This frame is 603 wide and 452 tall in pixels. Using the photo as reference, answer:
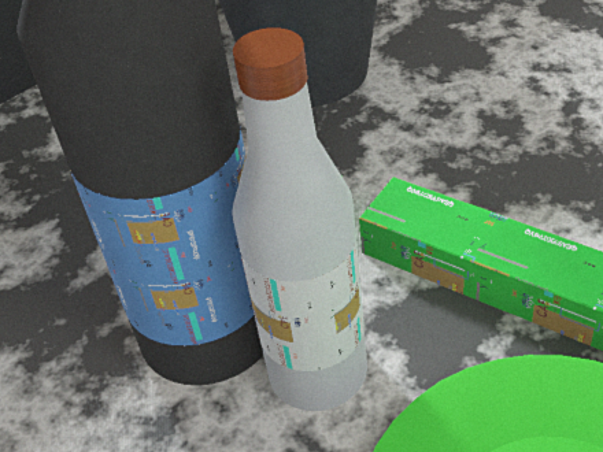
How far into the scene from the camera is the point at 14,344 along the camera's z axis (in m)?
0.56

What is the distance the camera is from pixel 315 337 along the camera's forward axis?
45.0cm

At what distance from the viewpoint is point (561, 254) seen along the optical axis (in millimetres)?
515

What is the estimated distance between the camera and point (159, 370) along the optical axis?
1.719 feet

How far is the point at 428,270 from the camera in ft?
1.81

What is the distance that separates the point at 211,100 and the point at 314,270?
3.74 inches

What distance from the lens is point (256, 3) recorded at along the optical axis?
0.62m

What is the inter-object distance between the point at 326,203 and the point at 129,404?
0.660ft

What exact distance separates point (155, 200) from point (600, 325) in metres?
0.27

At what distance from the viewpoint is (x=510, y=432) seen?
468 mm

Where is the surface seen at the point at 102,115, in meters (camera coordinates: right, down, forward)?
(-0.087, -0.048, 0.377)

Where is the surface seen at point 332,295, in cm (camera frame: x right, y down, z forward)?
(1.6, 3.5, 43.2)

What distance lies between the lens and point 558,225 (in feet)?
1.90
